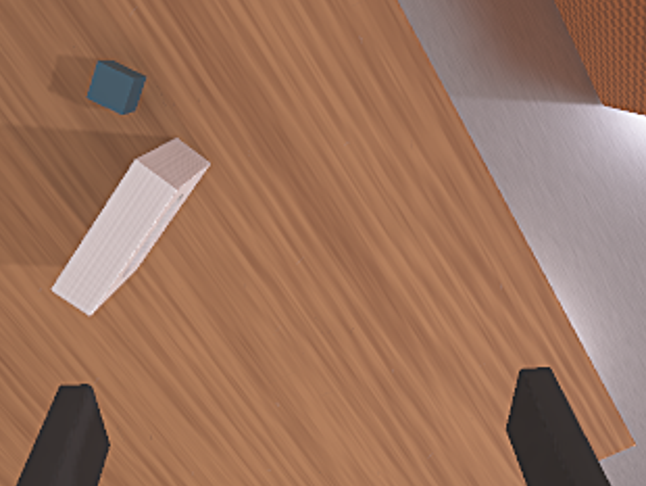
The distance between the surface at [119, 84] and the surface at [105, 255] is 10.2cm.
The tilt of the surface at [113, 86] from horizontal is 0°.
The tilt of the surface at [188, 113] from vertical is 90°.
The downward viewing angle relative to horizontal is 72°.
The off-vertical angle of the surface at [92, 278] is 90°.
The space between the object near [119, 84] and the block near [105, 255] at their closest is 3.0cm.
